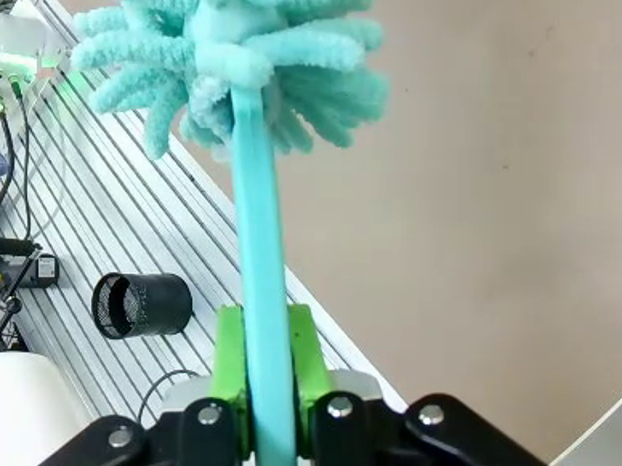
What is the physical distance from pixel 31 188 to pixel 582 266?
2.785 feet

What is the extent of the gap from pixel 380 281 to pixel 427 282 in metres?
0.039

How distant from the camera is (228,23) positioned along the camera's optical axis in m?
0.136

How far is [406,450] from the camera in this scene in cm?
11.3

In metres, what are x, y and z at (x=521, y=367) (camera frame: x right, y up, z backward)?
(0.157, -0.100, -0.401)

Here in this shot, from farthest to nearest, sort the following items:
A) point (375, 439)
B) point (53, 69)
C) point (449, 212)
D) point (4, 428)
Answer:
point (53, 69) → point (449, 212) → point (4, 428) → point (375, 439)

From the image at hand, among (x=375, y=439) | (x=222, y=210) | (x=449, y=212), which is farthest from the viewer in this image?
(x=222, y=210)

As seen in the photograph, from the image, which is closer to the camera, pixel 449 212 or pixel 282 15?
pixel 282 15

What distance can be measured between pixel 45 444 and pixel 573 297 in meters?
0.368

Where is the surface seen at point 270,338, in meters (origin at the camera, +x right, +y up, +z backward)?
(-0.009, -0.025, -0.134)

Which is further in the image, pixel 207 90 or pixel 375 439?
pixel 207 90

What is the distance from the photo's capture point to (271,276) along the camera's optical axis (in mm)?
136

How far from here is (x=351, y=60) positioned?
0.138 meters

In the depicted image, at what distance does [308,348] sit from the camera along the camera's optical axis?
0.140 metres

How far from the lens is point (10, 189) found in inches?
36.37

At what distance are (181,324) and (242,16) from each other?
0.620 m

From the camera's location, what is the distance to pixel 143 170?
781 millimetres

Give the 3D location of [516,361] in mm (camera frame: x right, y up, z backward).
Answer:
(153, -96, -403)

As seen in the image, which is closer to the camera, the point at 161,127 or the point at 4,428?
the point at 161,127

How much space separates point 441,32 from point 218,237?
0.387 metres

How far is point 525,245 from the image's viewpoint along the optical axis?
40.6cm

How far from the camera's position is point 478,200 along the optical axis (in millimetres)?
425

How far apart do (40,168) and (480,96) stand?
746mm
